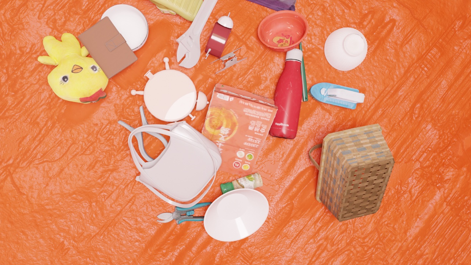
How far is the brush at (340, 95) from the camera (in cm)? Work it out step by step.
Edges: (310, 89), (363, 101)
Physical span parallel to the image plane ~ 14.7 cm
Span in the image = sqrt((363 - 310)**2 + (101 - 89)**2) = 54 px
Focal length ~ 340 px
Depth = focal length * physical span / span in the image = 340 * 14.7 / 54 = 92.6 cm
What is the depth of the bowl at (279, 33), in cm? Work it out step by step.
Edges: (257, 30), (308, 30)
Physical span parallel to the image plane ~ 13.2 cm
Span in the image = 308 - 257 = 51 px
Depth = focal length * physical span / span in the image = 340 * 13.2 / 51 = 88.0 cm
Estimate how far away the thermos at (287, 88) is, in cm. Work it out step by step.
Edges: (295, 48), (282, 137)
Physical span parallel to the image plane ~ 23.9 cm
Span in the image = sqrt((295 - 282)**2 + (137 - 48)**2) = 90 px
Depth = focal length * physical span / span in the image = 340 * 23.9 / 90 = 90.3 cm
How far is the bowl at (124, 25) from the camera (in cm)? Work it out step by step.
Edges: (109, 7), (144, 43)
Physical span parallel to the image plane ~ 12.4 cm
Span in the image = sqrt((144 - 109)**2 + (43 - 7)**2) = 50 px
Depth = focal length * physical span / span in the image = 340 * 12.4 / 50 = 84.3 cm
